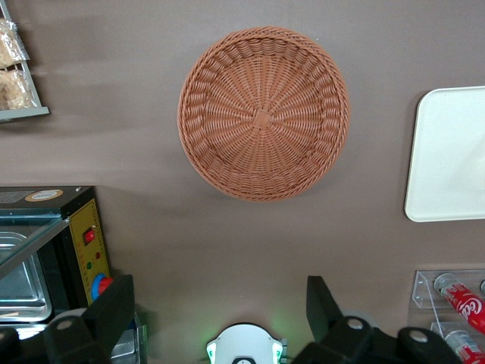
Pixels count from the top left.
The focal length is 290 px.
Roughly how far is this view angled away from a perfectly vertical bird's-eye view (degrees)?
18
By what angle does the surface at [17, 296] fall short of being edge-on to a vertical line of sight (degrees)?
86
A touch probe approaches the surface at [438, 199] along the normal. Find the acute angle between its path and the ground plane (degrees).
89
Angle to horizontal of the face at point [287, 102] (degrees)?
2
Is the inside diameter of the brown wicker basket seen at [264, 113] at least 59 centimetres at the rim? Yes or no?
no
